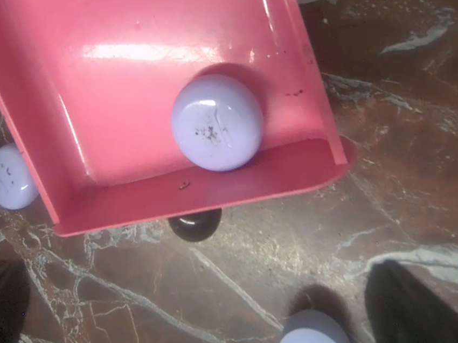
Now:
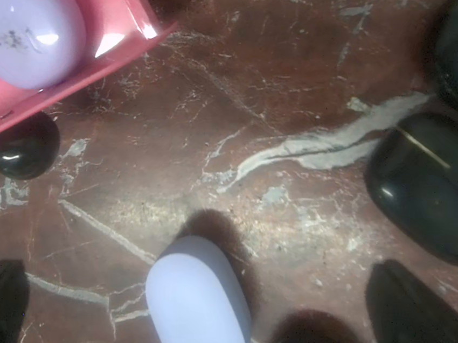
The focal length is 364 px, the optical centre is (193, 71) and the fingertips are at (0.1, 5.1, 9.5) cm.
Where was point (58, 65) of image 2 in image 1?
[240, 158]
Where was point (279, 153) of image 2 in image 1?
[410, 258]
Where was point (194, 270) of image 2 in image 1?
out of view
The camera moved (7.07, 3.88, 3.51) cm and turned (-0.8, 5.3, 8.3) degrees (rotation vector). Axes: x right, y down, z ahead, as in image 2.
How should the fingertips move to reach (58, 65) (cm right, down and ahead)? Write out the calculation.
In image 1: (240, 158)
Lens distortion: small
Corrected for the turn = (240, 158) rotated by (0.8, -5.3, -8.3) degrees = (218, 147)
Disparity in x = 218 − 58 = 160 px
Pixels from centre = 218 − 193 = 25 px
Depth = (focal length × move right − pixels from centre × move ahead) ÷ disparity = (364 × 7.07 − 25 × 3.51) ÷ 160 = (2573.48 − 87.75) ÷ 160 = 2485.73 ÷ 160 = 15.5 cm
Right of the camera = (x − centre x) × depth ÷ focal length = (58 − 193) × 15.5 ÷ 364 = -5.7 cm
Down from the camera = (y − centre y) × depth ÷ focal length = (65 − 71) × 15.5 ÷ 364 = -0.3 cm
From the fingertips = (right, down, depth) − fingertips = (-5.7, -0.3, 15.5) − (0.1, 5.1, 9.5) = (-5.8, -5.4, 6.0) cm
Between the fingers? no
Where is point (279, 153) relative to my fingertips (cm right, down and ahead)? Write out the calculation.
In image 1: (410, 258)
Lens distortion: small
Corrected for the turn = (410, 258) rotated by (0.8, -5.3, -8.3) degrees = (388, 213)
Disparity in x = 388 − 279 = 109 px
Pixels from centre = 388 − 193 = 195 px
Depth = (focal length × move right − pixels from centre × move ahead) ÷ disparity = (364 × 7.07 − 195 × 3.51) ÷ 109 = (2573.48 − 684.45) ÷ 109 = 1889.03 ÷ 109 = 17.3 cm
Right of the camera ≈ 4.1 cm
Down from the camera ≈ 3.6 cm
From the fingertips = (right, down, depth) − fingertips = (4.1, 3.6, 17.3) − (0.1, 5.1, 9.5) = (4.0, -1.5, 7.8) cm
Between the fingers? no
